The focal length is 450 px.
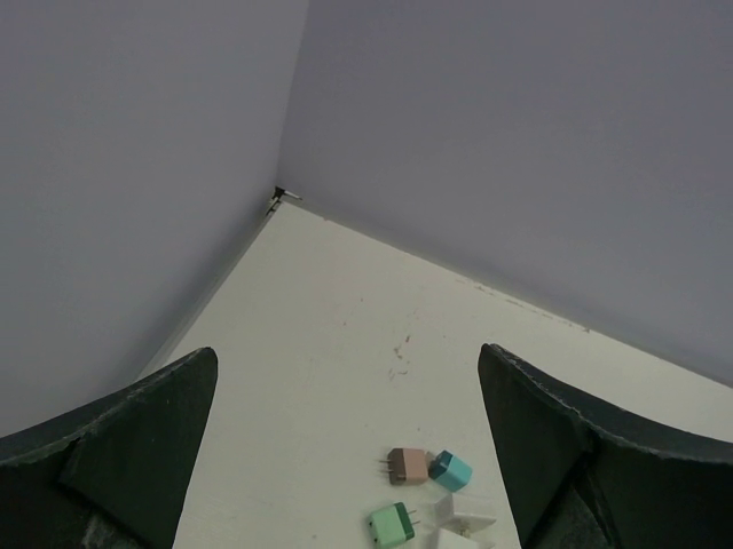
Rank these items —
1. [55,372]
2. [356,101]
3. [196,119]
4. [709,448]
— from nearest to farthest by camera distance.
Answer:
[709,448] → [55,372] → [196,119] → [356,101]

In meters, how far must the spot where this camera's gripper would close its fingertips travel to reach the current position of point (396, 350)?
0.580

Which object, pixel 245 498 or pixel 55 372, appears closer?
pixel 55 372

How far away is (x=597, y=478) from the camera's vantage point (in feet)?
0.243

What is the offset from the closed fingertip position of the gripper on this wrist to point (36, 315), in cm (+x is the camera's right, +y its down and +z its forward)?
(-27.9, 0.7, 22.6)

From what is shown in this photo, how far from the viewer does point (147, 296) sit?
0.561m

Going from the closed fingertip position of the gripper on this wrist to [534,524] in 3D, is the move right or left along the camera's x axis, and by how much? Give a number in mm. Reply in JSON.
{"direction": "right", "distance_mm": 45}

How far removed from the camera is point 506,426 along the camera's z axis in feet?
0.396

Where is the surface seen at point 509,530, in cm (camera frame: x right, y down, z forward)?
(17.7, 33.0, 57.8)

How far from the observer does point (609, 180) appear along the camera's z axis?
2.359 ft

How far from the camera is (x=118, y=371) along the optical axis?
1.868 feet

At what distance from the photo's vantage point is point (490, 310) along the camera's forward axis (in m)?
0.844

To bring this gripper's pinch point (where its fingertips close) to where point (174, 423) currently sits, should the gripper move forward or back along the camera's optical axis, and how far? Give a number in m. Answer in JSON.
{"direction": "back", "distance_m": 0.034}

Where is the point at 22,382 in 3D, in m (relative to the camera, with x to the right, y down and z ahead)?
(-0.314, 0.093, 0.394)

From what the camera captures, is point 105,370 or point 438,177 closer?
point 105,370

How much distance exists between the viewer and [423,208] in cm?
85.5

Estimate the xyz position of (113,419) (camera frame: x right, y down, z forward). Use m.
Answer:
(-0.052, 0.028, 0.088)

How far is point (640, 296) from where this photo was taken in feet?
2.791

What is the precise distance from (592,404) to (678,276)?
2.855 feet

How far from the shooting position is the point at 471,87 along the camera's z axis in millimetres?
685

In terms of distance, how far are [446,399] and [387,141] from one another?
44.7 cm

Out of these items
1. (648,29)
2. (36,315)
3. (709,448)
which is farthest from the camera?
(648,29)

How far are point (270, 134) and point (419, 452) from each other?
22.28 inches

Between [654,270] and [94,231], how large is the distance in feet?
2.845

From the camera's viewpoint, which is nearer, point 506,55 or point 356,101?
point 506,55

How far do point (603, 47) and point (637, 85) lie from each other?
75 mm

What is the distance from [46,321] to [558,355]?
0.764 m
